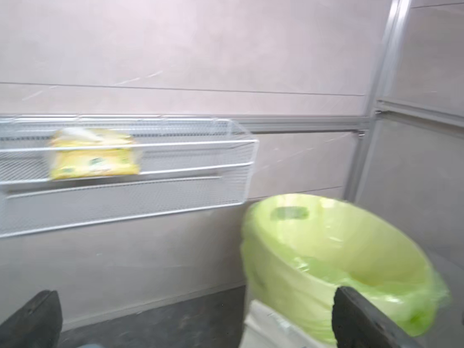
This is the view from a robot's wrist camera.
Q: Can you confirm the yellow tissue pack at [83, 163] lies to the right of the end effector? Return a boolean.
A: False
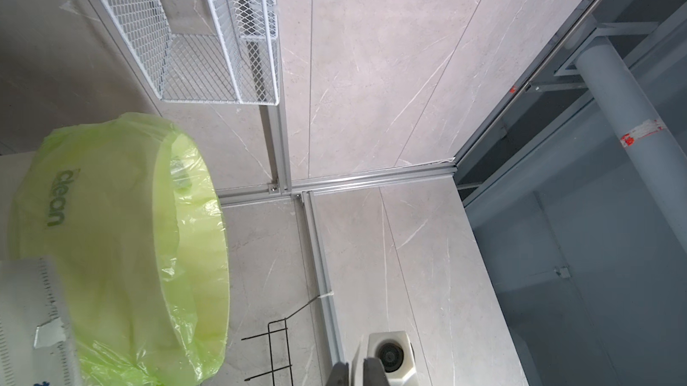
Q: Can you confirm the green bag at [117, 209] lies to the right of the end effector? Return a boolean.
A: False
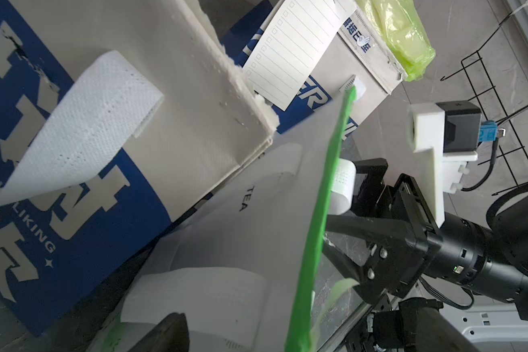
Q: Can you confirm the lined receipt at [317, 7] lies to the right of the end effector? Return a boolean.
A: True
